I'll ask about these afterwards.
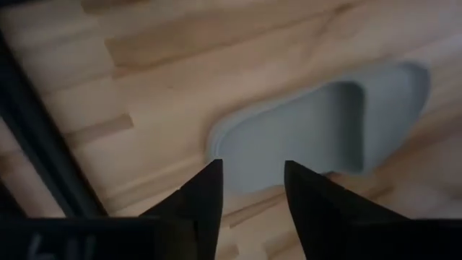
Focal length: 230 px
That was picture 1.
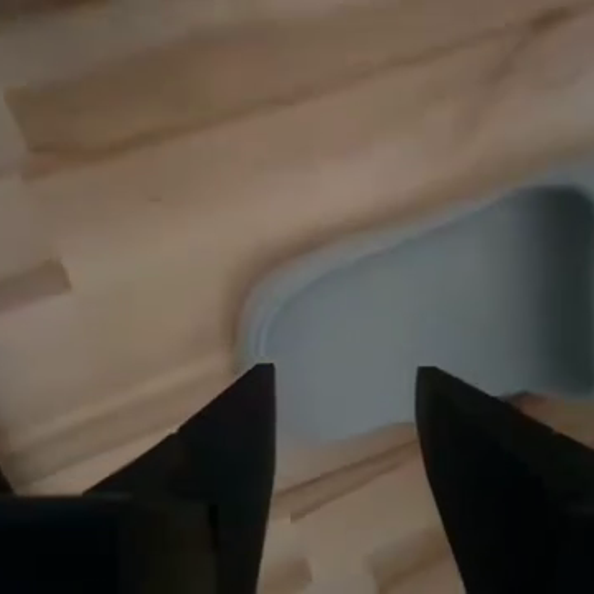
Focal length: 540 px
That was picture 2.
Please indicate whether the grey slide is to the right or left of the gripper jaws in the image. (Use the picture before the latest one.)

right

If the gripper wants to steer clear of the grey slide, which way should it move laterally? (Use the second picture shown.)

left

